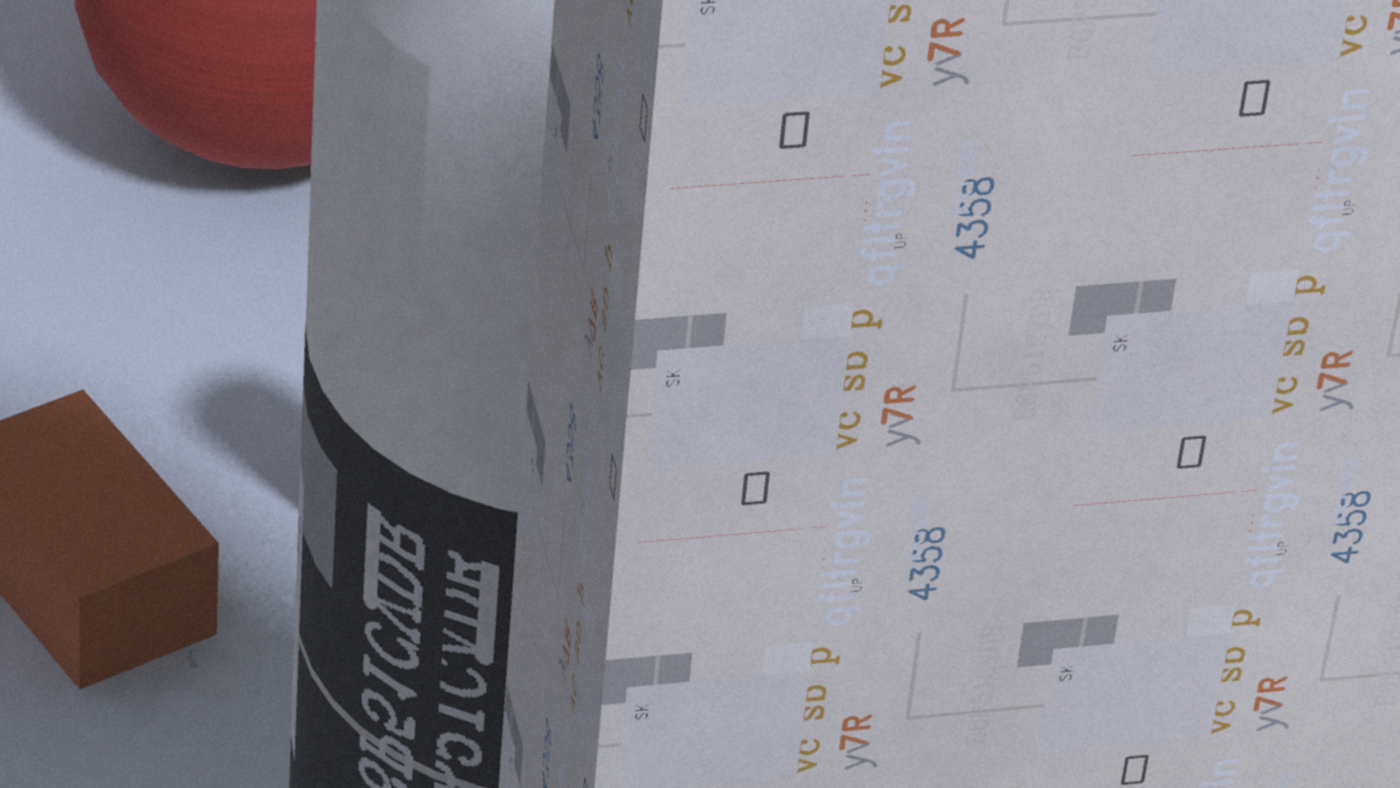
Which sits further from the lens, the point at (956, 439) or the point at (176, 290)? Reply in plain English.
Of the point at (176, 290) and the point at (956, 439), the more remote from the camera is the point at (176, 290).
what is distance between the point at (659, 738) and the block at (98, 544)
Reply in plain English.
Straight-line distance, the point at (659, 738) to the block at (98, 544): 31.1 centimetres.
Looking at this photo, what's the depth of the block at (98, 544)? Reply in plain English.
The distance between the lens and the block at (98, 544) is 99.2 centimetres.
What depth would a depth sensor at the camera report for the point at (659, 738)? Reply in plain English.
The distance from the camera to the point at (659, 738) comes out to 70.0 centimetres.
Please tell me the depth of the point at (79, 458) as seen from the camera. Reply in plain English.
From the lens, the point at (79, 458) is about 101.0 centimetres away.
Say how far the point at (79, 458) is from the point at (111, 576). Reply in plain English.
The actual distance between the point at (79, 458) and the point at (111, 576) is close to 3.3 centimetres.
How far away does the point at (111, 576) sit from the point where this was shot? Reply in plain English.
The distance between the lens and the point at (111, 576) is 98.6 centimetres.
